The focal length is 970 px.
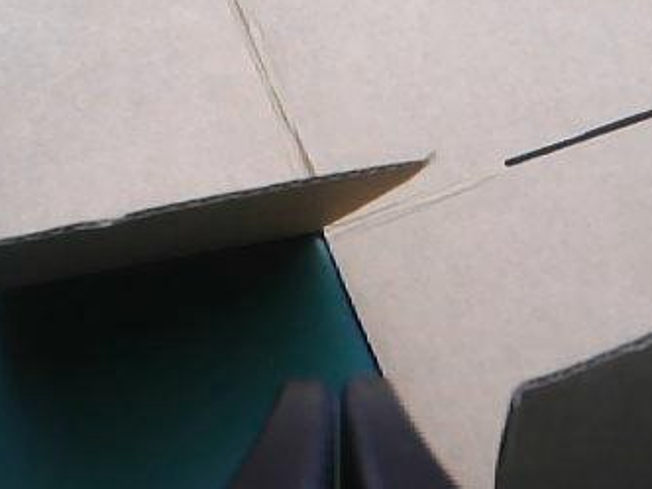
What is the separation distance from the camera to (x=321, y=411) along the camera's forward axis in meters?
0.107

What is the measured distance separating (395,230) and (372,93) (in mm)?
59

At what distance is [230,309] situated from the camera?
0.960ft

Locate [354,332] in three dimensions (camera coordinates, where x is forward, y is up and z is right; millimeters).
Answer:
(287, -26, 8)

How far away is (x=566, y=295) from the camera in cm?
29.3

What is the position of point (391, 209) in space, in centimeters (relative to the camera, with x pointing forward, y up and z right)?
(31.1, 1.1, 2.1)

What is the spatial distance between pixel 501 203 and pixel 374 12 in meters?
0.097

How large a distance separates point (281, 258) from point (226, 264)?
0.017m

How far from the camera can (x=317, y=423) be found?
0.338ft

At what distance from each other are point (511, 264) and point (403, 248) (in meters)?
0.033

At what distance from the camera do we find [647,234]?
0.304 m

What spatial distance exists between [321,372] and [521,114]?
0.387 feet

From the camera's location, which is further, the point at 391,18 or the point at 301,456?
the point at 391,18

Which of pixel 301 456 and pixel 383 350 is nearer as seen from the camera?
pixel 301 456

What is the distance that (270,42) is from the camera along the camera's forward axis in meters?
0.352

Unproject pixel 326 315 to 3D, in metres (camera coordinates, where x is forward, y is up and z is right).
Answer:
(0.291, -0.021, 0.000)

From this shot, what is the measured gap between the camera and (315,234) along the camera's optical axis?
30.7 cm

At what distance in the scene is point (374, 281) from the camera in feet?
0.970

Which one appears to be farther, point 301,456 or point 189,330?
point 189,330

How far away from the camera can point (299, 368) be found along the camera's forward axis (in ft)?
0.924
